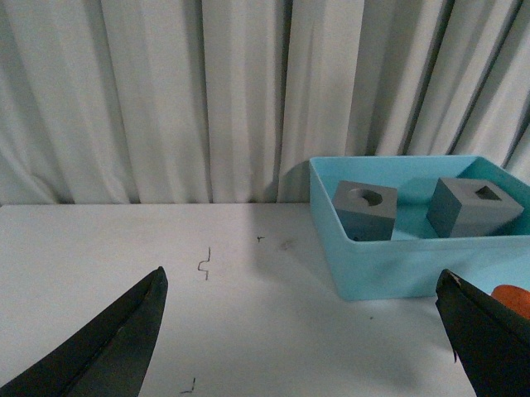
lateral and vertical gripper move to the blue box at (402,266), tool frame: 15.4 cm right and 19.1 cm down
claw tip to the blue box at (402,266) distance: 33.1 cm
